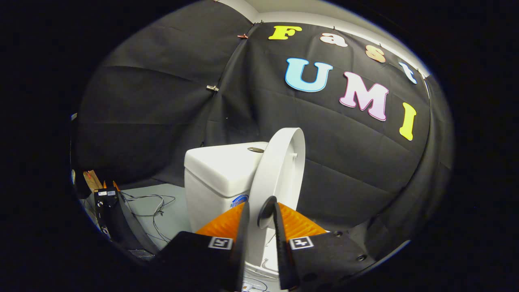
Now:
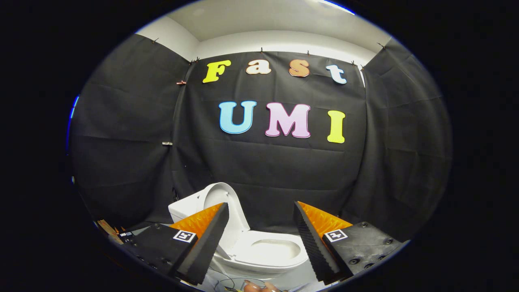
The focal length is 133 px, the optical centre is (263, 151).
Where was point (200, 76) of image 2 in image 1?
[265, 34]
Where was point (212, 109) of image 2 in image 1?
[277, 62]
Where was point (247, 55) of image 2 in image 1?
[320, 28]
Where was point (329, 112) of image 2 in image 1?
[404, 104]
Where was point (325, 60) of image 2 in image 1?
[397, 57]
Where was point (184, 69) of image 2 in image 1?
[246, 28]
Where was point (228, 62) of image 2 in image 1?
[299, 28]
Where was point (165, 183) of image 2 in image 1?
[195, 134]
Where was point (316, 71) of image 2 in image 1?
[391, 62]
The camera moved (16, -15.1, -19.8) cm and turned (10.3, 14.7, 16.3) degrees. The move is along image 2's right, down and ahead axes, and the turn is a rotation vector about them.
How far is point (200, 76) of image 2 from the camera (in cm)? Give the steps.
Same point in image 1: (265, 34)
Lens distortion: too large to triangulate
Depth by eye ≈ 120.8 cm
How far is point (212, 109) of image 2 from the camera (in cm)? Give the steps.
Same point in image 1: (277, 62)
Lens distortion: too large to triangulate
Depth by eye ≈ 106.6 cm
